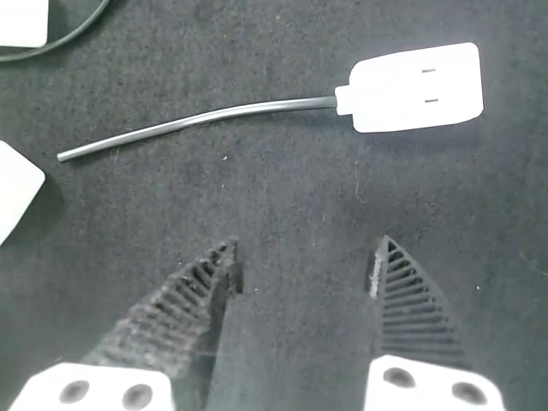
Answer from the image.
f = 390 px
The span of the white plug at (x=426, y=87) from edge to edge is 3.1 centimeters.
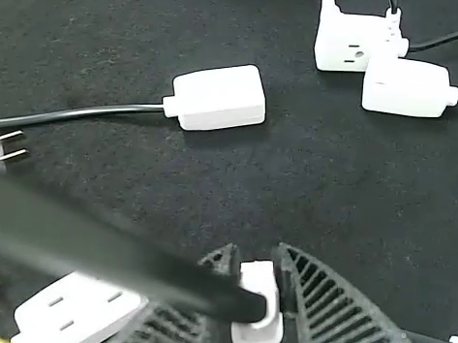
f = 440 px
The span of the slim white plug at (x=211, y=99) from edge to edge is 3.1 centimeters.
